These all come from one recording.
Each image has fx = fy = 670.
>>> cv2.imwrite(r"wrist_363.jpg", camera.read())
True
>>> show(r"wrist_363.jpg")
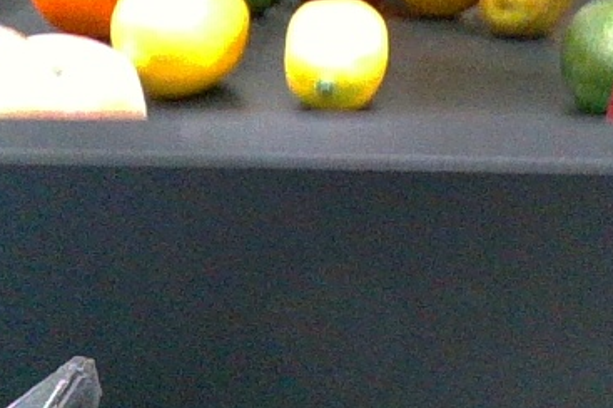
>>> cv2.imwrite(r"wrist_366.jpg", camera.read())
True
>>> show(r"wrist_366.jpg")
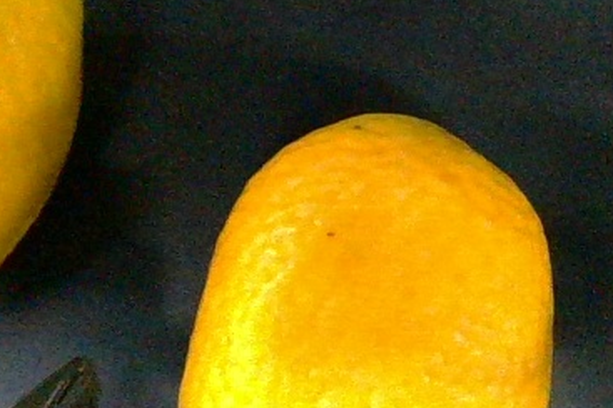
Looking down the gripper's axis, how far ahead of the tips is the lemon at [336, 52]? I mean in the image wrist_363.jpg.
27.4 cm

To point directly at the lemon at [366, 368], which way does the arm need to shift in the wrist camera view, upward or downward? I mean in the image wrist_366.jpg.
Up

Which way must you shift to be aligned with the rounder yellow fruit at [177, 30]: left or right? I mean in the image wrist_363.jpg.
Left

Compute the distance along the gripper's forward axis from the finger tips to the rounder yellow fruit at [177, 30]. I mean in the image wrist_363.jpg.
28.9 cm

